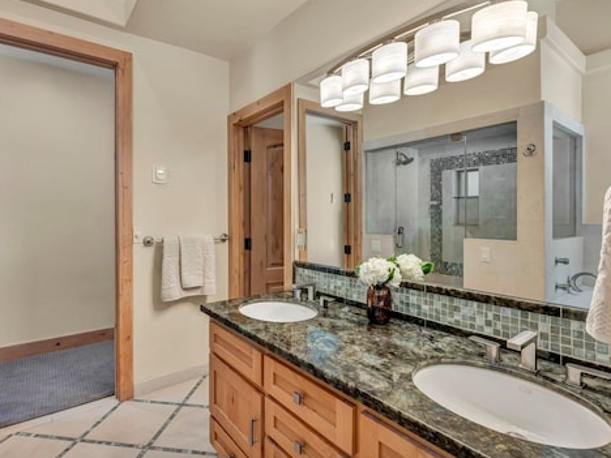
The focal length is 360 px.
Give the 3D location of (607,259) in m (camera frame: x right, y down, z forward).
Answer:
(0.63, 0.06, 0.78)

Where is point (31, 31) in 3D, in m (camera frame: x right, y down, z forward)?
(-1.59, -1.14, 1.96)

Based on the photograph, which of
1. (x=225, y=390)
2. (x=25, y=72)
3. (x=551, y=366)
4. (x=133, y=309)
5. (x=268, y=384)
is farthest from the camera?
(x=25, y=72)

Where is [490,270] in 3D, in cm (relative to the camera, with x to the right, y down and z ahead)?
(65, 15, 130)

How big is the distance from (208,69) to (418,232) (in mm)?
2100

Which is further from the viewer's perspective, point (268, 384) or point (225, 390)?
point (225, 390)

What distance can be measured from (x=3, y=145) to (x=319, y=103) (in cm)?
269

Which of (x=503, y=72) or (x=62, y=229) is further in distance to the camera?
(x=62, y=229)

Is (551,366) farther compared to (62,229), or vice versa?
(62,229)

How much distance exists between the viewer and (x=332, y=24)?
1.87m

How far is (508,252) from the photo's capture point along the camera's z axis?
125 centimetres

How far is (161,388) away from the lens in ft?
8.36

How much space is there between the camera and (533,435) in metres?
0.96

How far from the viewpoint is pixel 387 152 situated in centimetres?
168

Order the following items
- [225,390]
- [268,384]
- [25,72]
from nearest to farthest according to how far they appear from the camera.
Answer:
[268,384]
[225,390]
[25,72]

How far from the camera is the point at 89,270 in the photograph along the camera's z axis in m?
3.29

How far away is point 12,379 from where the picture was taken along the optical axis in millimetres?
2594

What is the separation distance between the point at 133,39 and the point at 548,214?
258 cm

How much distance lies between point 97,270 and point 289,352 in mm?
2901

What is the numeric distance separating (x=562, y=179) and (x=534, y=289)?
0.35 m

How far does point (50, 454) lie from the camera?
1843mm

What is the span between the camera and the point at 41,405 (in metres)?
2.29

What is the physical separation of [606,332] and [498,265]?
50 centimetres
